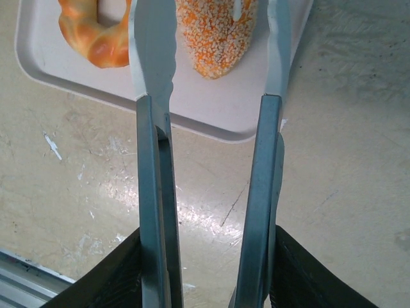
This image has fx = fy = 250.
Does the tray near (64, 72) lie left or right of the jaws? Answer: Left.
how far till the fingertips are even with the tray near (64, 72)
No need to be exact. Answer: 20 centimetres.
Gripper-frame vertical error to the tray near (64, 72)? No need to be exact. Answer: Up: 3 centimetres.
